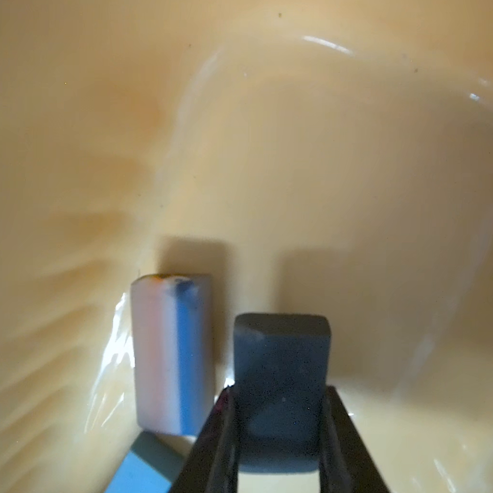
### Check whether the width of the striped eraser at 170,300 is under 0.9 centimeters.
nope

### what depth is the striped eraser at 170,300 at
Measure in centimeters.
~9.2 centimeters

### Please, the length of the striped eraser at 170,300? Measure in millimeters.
~45 millimeters

